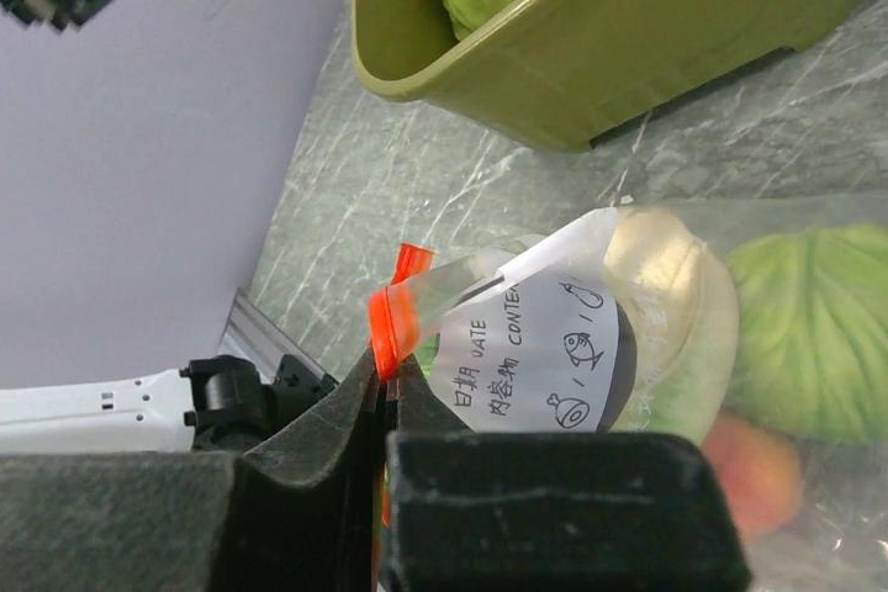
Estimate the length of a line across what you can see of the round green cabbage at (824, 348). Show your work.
Actual span ≈ 10.0 cm
Endpoints: (824, 228), (824, 439)
Span in the image = 439 − 228 = 211 px
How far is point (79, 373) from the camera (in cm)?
69.5
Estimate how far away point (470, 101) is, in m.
0.310
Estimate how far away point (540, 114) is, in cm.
33.2
